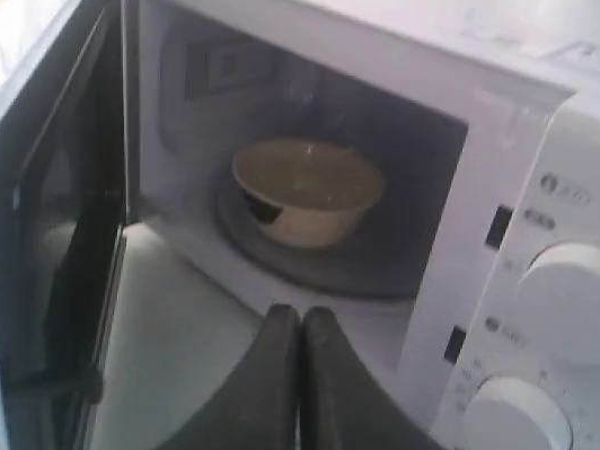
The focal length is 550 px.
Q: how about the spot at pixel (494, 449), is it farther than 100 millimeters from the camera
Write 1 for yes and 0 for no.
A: 1
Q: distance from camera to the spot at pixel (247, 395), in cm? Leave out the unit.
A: 8.2
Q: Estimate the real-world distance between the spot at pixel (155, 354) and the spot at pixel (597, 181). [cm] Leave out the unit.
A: 31.9
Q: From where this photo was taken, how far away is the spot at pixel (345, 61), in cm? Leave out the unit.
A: 26.4
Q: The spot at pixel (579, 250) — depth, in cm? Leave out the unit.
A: 21.1
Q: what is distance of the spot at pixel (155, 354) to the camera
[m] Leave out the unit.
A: 0.412
